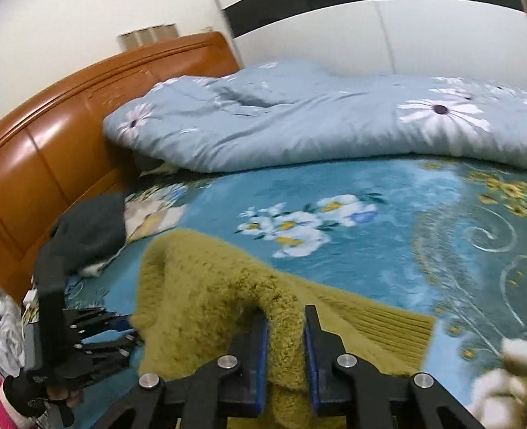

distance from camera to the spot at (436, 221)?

It's 27 centimetres away.

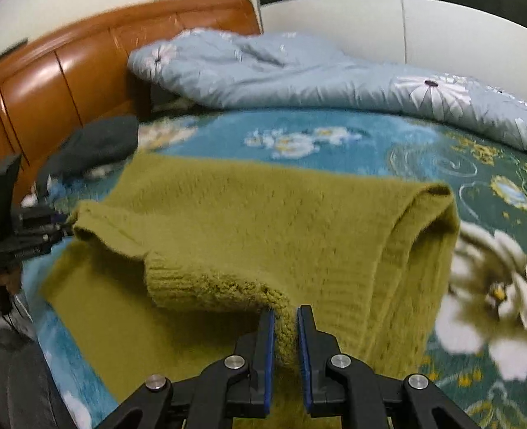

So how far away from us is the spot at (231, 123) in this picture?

62 centimetres.

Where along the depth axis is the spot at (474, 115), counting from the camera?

The camera is 36 centimetres from the spot at (474, 115).

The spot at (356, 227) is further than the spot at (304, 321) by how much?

By about 8 centimetres.

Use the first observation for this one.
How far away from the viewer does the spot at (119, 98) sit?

Approximately 89 centimetres.

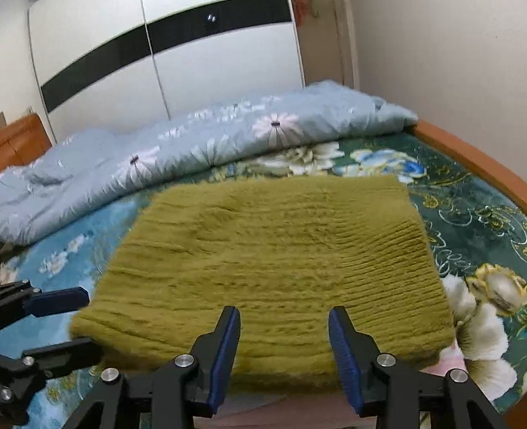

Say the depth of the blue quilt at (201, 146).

I'd estimate 68 centimetres.

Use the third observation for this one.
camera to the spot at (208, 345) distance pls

8 centimetres from the camera.

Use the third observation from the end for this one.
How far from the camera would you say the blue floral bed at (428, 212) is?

Estimated at 29 centimetres.

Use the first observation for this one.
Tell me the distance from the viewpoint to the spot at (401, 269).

Somewhere near 24 centimetres.

